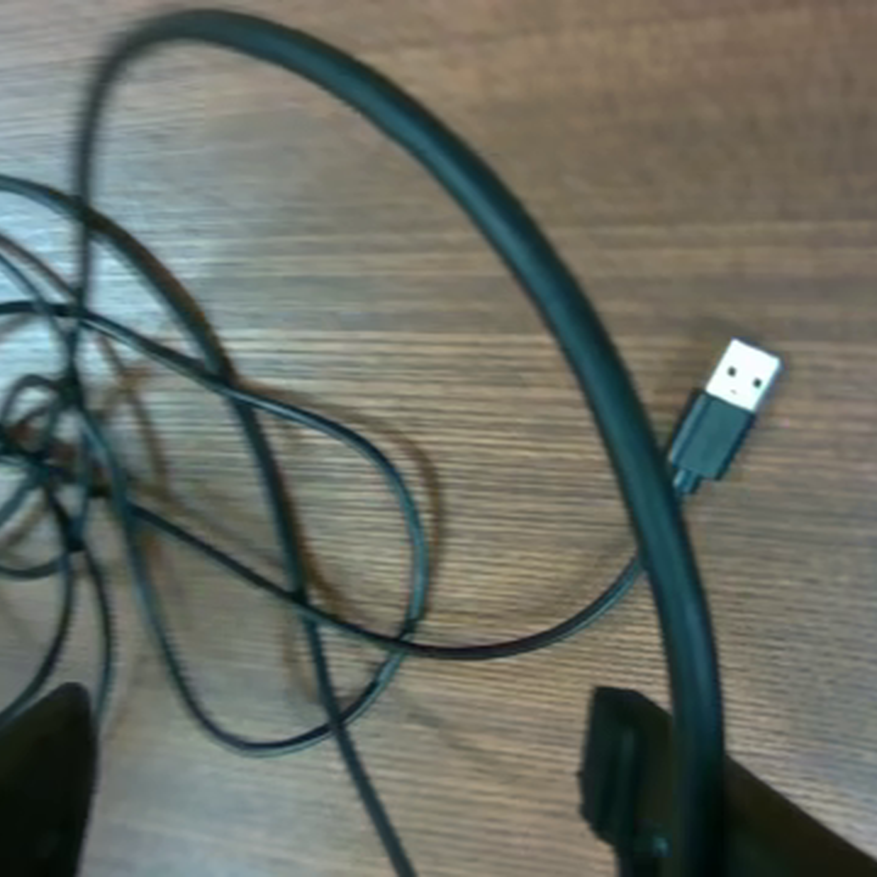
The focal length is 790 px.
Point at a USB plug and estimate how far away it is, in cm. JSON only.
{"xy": [719, 410], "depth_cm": 16.9}
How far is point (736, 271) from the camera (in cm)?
17.3
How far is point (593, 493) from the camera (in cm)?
18.6
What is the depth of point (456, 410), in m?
0.193
